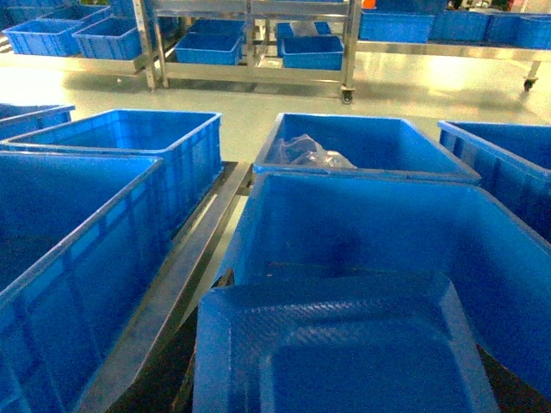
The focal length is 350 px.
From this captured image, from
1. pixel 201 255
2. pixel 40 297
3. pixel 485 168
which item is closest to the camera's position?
pixel 40 297

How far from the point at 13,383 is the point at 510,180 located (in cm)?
72.6

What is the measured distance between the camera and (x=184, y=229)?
67.6 cm

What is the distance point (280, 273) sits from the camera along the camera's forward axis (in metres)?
0.555

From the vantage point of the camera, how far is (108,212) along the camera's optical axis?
1.305 feet

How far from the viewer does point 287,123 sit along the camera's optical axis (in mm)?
948

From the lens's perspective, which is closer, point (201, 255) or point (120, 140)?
point (201, 255)

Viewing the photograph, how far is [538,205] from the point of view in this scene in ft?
1.786

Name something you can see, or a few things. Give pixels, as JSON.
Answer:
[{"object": "empty blue bin", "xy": [362, 224]}]

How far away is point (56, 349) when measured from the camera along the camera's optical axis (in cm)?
31.0

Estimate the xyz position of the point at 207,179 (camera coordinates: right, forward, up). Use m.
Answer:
(-0.192, 0.871, 0.086)

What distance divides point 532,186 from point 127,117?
0.979m

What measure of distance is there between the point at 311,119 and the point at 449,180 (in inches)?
20.13

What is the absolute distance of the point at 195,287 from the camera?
531 mm

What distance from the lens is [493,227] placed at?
0.434 meters

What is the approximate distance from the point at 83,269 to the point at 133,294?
0.130m

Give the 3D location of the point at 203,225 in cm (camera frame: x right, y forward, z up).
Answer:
(-15.1, 65.6, -2.3)
